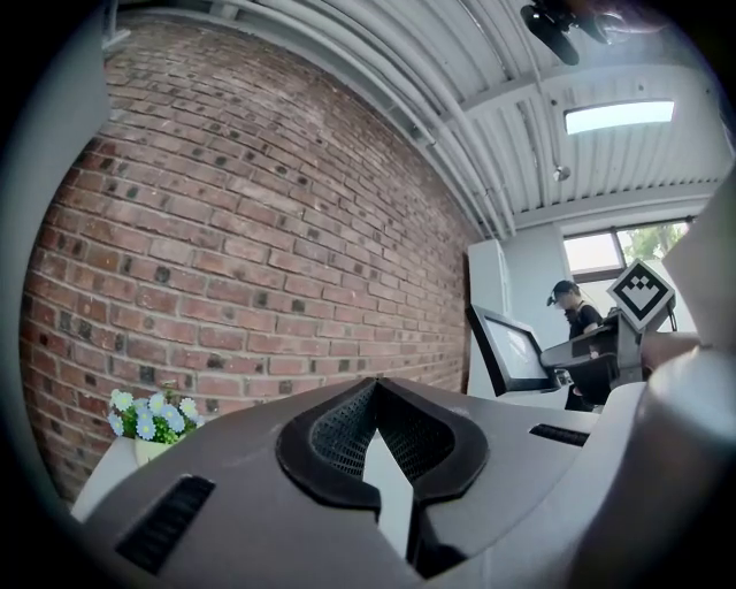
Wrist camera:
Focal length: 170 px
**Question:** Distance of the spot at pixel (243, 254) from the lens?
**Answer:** 38.8 centimetres.

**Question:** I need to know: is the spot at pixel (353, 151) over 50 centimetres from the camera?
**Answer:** Yes.

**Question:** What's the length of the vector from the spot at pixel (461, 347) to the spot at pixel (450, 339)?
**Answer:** 23.5 centimetres.

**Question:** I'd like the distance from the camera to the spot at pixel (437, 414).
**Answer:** 6.3 centimetres.

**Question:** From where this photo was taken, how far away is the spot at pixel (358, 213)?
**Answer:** 66.3 centimetres.

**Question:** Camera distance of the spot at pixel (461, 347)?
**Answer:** 123.2 centimetres.

